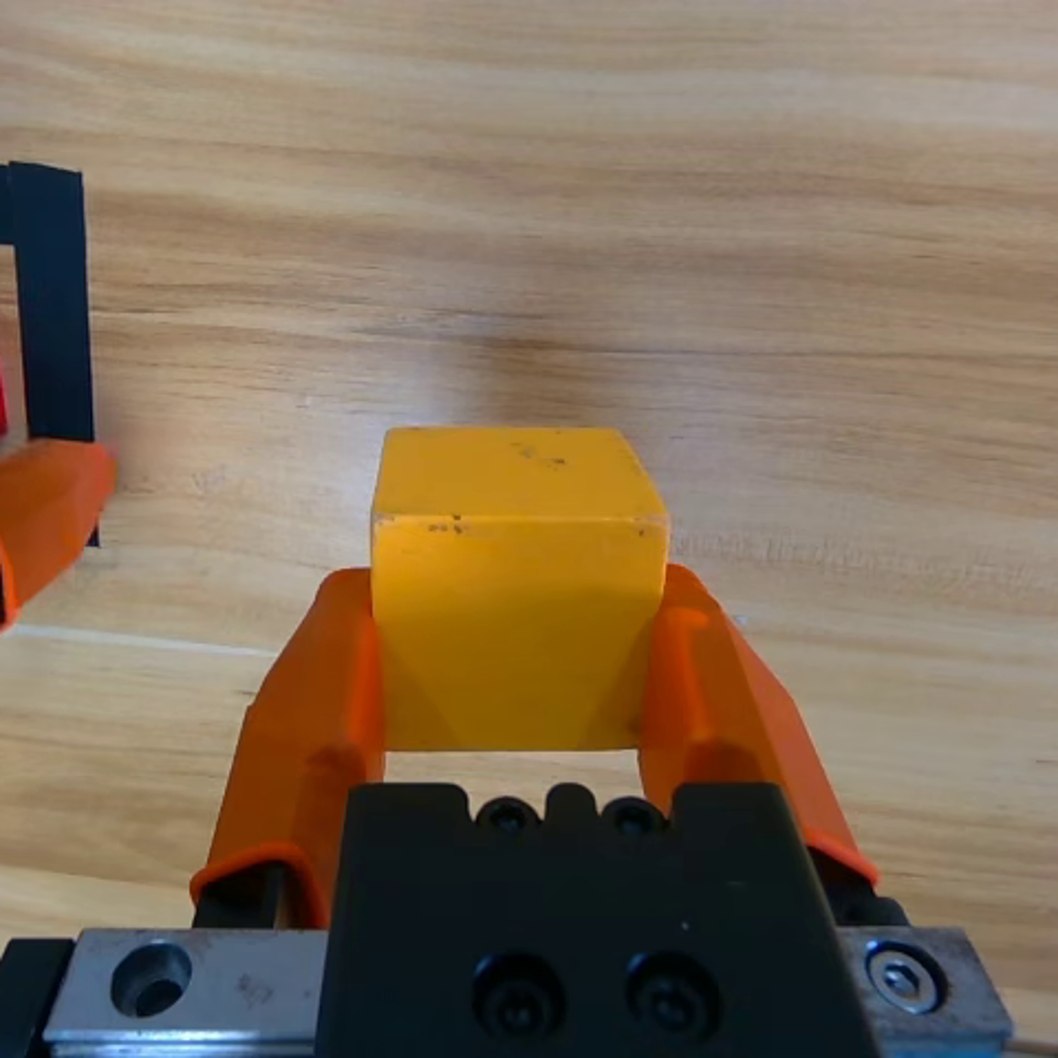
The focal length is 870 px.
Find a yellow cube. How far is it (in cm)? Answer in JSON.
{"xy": [519, 563], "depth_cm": 12.1}
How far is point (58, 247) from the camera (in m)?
0.228
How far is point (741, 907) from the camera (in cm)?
7.0
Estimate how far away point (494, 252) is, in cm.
22.0
